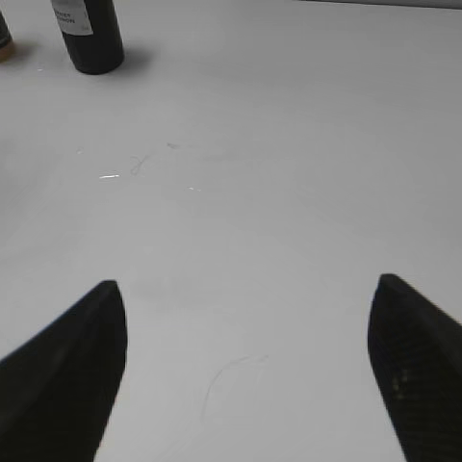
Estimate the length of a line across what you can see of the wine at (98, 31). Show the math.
Real size: about 5.9 cm
Opposite edges: (63, 40), (119, 27)
Size in the image = sqrt((119 - 63)^2 + (40 - 27)^2) = 57 px
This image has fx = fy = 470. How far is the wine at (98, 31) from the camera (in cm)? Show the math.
Distance = focal length * real size / size in the image = 470 * 5.9 / 57 = 48.6 cm
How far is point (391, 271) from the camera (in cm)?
36.5
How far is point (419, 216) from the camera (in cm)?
40.0
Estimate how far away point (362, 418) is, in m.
0.30
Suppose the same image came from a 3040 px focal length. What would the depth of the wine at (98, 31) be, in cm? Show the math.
Distance = focal length * real size / size in the image = 3040 * 5.9 / 57 = 314.7 cm
